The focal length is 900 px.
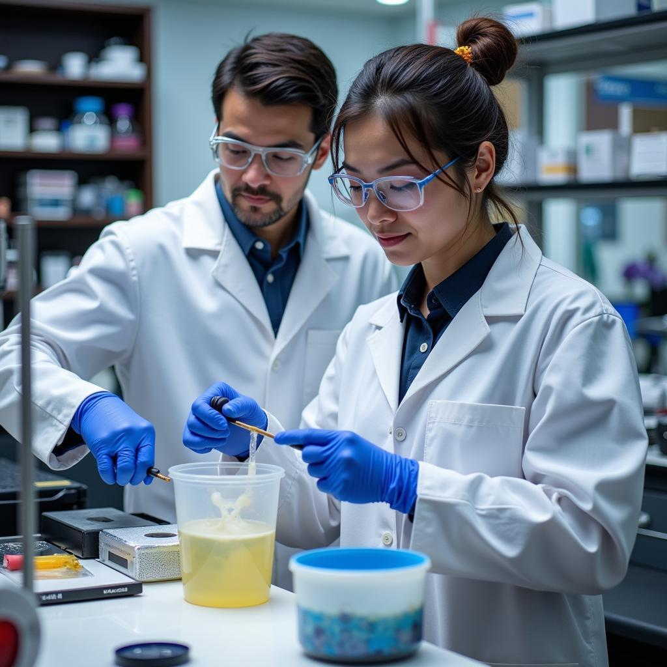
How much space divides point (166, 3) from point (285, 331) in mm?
4548

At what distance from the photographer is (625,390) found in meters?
1.29

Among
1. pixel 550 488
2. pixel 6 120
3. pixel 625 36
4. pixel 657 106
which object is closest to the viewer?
pixel 550 488

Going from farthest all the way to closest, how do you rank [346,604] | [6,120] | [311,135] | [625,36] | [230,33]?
[230,33] > [6,120] > [625,36] > [311,135] > [346,604]

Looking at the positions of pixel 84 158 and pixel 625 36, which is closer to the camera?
pixel 625 36

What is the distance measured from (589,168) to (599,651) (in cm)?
215

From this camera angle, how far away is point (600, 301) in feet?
4.48

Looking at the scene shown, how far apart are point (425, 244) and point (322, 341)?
2.14 ft

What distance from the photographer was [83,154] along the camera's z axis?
513 cm

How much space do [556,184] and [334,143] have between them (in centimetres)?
185

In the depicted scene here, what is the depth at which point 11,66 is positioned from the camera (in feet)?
17.1

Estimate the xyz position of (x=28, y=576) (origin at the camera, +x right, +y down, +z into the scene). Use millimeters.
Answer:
(-288, 229, 853)

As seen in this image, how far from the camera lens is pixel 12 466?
6.66ft

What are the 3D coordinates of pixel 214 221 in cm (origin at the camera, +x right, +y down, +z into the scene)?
(-27, -26, 208)

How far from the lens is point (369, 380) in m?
1.58

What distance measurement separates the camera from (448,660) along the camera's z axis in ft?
3.32

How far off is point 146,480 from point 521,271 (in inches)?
28.7

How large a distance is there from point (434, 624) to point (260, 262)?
99 cm

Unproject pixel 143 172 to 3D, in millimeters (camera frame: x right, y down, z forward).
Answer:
(-1125, -952, 5352)

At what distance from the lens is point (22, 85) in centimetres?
520

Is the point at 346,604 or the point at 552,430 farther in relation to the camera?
the point at 552,430

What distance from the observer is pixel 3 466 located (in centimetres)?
204

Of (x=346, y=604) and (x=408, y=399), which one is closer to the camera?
(x=346, y=604)
